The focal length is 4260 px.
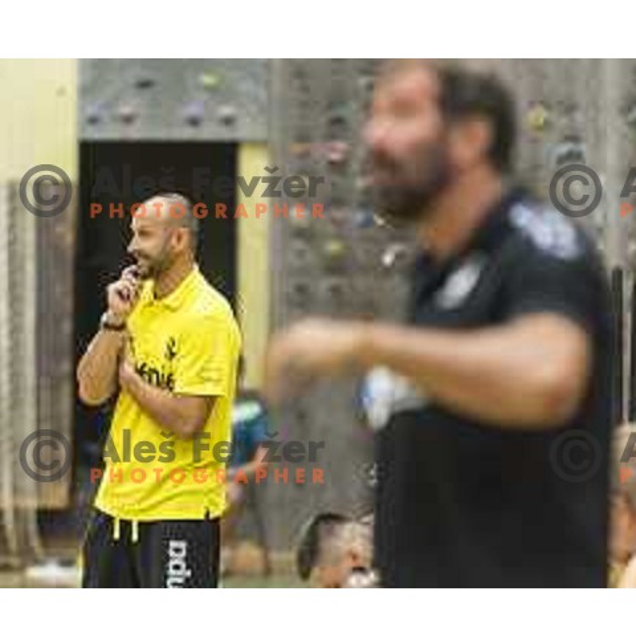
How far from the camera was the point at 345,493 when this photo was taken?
12.4m

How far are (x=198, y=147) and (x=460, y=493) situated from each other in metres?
5.69

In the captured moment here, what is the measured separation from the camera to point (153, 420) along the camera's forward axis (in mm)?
11733

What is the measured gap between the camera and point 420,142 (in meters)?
7.34

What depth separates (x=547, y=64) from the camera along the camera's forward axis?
38.1 feet

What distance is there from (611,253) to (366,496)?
1024 millimetres

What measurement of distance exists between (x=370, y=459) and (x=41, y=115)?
1636mm

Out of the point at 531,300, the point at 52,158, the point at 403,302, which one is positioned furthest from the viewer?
the point at 52,158

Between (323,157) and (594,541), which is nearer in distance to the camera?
(594,541)

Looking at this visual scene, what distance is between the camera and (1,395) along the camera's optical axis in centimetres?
1380

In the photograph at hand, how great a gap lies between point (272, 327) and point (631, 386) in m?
1.05

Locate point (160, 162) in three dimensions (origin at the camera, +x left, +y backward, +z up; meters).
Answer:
(0.46, -12.52, 0.46)

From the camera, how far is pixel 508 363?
6806 mm

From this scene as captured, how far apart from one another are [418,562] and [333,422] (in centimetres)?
466

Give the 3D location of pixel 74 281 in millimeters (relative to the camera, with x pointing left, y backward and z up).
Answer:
(747, -13099, 112)

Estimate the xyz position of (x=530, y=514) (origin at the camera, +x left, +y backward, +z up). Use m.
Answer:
(-0.36, -7.23, -0.33)

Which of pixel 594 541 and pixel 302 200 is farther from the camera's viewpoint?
pixel 302 200

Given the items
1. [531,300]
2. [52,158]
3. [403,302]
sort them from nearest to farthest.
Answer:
1. [531,300]
2. [403,302]
3. [52,158]

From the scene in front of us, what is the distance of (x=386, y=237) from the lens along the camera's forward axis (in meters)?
12.1

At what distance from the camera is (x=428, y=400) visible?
7.10 m

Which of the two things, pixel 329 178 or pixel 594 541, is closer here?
pixel 594 541

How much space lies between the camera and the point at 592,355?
22.8 feet

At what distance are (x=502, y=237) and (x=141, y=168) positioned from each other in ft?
17.8
